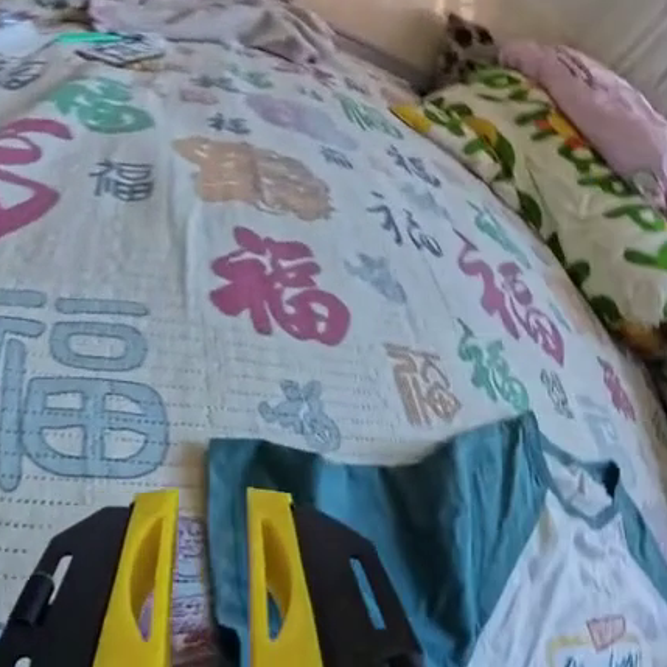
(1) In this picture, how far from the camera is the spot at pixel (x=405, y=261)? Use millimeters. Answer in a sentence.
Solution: The z-distance from the camera to the spot at pixel (x=405, y=261) is 522 millimetres.
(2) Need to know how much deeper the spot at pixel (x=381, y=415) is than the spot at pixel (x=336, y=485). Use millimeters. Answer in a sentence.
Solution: The front-to-back separation from the spot at pixel (x=336, y=485) back to the spot at pixel (x=381, y=415) is 66 millimetres.
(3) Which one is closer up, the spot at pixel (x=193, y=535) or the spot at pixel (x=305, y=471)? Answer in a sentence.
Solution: Checking the spot at pixel (x=193, y=535) against the spot at pixel (x=305, y=471), the one with less depth is the spot at pixel (x=193, y=535).
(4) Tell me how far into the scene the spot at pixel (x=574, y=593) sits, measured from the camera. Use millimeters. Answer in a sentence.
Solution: The distance between the lens and the spot at pixel (x=574, y=593) is 345 millimetres.
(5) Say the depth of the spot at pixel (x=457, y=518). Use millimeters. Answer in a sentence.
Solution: Along the camera's viewing axis, the spot at pixel (x=457, y=518) is 307 millimetres out.
